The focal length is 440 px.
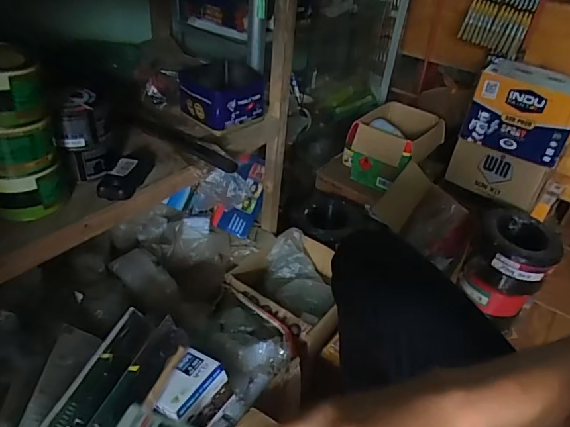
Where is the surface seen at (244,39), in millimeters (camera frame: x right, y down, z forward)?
(-93, -404, 1019)

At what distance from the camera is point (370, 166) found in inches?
52.92

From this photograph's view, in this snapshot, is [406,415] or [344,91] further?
[344,91]

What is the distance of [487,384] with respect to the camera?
309 millimetres

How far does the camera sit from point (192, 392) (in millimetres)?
681

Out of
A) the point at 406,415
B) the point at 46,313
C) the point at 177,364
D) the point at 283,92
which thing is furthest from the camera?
the point at 283,92

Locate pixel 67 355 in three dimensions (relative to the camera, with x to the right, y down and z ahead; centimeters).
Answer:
(-34.8, 22.9, 71.7)

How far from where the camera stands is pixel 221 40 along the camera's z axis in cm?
106.2

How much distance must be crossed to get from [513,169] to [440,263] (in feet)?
1.285

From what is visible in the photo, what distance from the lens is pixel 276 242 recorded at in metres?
1.154

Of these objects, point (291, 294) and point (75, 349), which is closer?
point (75, 349)

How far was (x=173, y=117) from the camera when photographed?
93.6 centimetres

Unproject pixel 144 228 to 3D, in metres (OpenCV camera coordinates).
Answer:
(-0.336, 0.035, 1.067)

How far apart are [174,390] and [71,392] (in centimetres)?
14.5

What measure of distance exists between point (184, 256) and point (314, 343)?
0.362 meters

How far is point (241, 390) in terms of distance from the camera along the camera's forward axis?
0.834 metres

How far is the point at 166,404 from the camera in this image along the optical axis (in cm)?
68.2

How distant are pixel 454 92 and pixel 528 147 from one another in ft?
1.380

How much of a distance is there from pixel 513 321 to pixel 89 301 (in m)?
1.165

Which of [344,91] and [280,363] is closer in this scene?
[280,363]

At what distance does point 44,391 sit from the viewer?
65.8 cm

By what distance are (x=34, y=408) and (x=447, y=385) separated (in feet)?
1.964

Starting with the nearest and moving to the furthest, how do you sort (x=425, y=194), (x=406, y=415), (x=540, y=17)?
(x=406, y=415)
(x=425, y=194)
(x=540, y=17)
